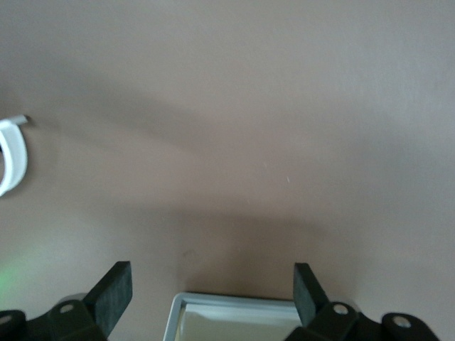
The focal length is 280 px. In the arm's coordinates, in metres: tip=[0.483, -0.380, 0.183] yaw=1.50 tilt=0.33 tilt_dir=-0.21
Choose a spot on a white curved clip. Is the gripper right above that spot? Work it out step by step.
White curved clip: pixel (11, 138)
Going straight down, the gripper lands at: (227, 161)
Gap right in the picture ≈ -0.253 m
Gap up in the picture ≈ 0.035 m
Picture right, in the arm's axes = (cos(yaw), sin(yaw)) = (cos(1.50), sin(1.50)) = (0.071, 0.997)
Picture up, in the arm's axes = (-sin(yaw), cos(yaw)) = (-0.997, 0.071)
Move = gap right * picture right + gap up * picture up = -0.253 * (0.071, 0.997) + 0.035 * (-0.997, 0.071) = (-0.053, -0.250) m
Target = tip + move = (0.483, -0.380) + (-0.053, -0.250) = (0.430, -0.630) m
Distance to move = sqrt((-0.053)^2 + (-0.250)^2) = 0.256 m
Lined up (within 0.02 m)? 0.256 >= 0.02, so no
